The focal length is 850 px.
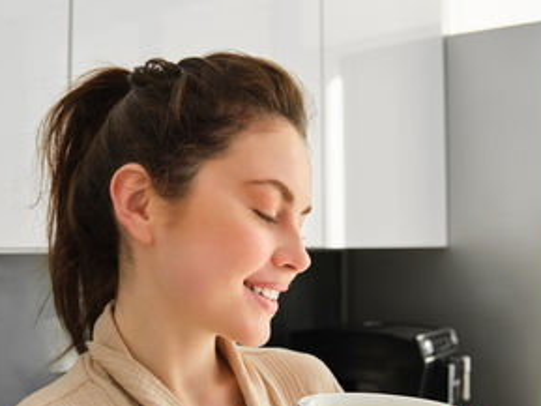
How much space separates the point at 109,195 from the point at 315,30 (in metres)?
1.00

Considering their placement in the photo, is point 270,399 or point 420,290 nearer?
point 270,399

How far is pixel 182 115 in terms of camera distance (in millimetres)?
785

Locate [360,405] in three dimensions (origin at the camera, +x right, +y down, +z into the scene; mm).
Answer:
(69, 156, 653)

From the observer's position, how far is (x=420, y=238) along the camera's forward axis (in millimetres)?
2099

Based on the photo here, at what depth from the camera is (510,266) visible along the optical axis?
2.10m

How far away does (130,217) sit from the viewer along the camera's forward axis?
2.58 ft

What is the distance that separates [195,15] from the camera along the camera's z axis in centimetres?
137

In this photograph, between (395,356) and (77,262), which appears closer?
(77,262)

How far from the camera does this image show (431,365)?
1.89 meters

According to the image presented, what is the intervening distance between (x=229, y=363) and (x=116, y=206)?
22 cm

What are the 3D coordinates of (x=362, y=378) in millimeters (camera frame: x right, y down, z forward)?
(210, 403, 1937)

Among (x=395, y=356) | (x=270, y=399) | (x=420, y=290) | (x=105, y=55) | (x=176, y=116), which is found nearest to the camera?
(x=176, y=116)

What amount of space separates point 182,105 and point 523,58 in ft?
4.97

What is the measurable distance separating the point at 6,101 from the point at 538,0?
196 centimetres

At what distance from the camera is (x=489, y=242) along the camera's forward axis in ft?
7.01

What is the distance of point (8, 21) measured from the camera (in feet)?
3.48

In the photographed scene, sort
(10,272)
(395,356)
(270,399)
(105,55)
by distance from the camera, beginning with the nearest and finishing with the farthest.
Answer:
(270,399) < (105,55) < (10,272) < (395,356)

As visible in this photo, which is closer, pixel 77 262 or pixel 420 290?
pixel 77 262

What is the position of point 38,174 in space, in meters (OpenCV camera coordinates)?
(-0.30, -0.04, 1.11)

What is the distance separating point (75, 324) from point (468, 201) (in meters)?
1.48

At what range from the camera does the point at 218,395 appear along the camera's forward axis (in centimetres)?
87

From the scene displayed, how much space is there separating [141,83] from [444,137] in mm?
1520
